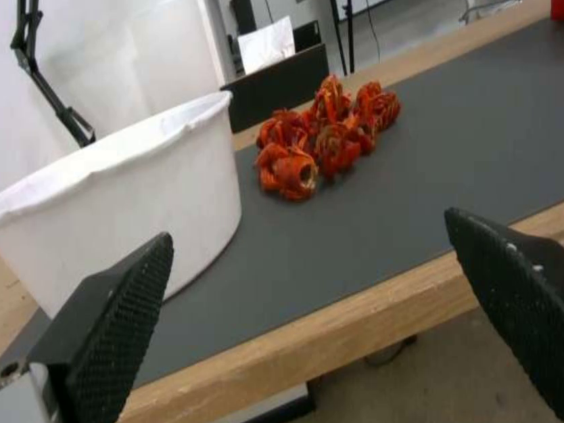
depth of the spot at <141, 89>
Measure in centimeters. Approximately 74.5 centimeters
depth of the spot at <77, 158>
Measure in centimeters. Approximately 36.8 centimeters
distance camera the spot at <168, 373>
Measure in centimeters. Approximately 19.2 centimeters
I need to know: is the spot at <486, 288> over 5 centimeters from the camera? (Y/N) Y
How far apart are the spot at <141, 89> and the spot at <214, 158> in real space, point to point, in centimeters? Approximately 57.1 centimeters
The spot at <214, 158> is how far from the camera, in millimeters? Approximately 271 millimeters
